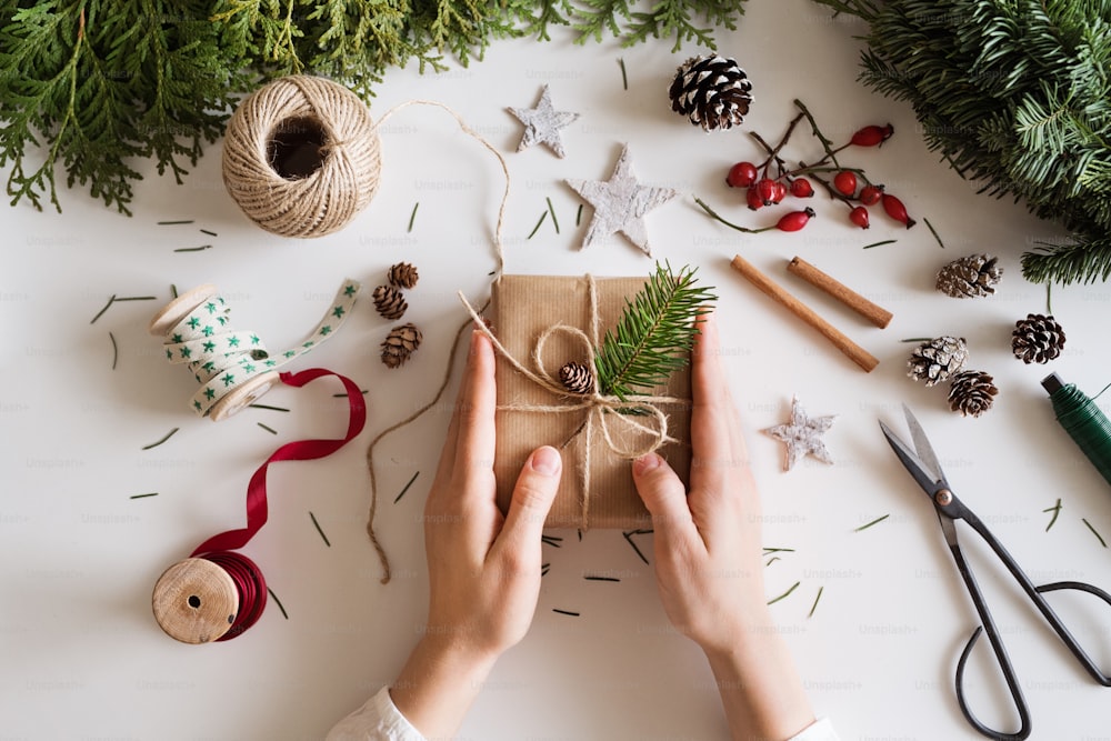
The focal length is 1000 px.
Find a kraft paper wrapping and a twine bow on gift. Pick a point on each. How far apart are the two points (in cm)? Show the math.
Kraft paper wrapping: pixel (562, 429), depth: about 58.9 cm
Twine bow on gift: pixel (590, 400), depth: about 58.0 cm
Difference in the image plane: about 2.4 cm
Depth difference = 58.9 - 58.0 = 0.9 cm
Total distance = sqrt(difference in the image plane^2 + depth difference^2) = sqrt(2.4^2 + 0.9^2) = 2.6 cm
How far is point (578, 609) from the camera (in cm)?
62.9
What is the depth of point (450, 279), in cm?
64.1
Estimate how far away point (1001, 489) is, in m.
0.64
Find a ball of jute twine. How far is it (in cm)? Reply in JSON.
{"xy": [301, 157], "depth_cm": 60.8}
